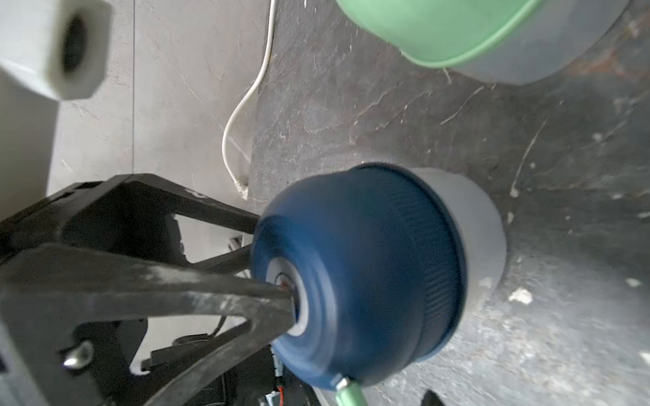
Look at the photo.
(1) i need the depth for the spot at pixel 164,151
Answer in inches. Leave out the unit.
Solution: 22.6
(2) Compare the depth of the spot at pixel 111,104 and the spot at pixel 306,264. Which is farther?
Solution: spot at pixel 111,104
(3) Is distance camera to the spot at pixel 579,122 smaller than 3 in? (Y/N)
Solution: N.
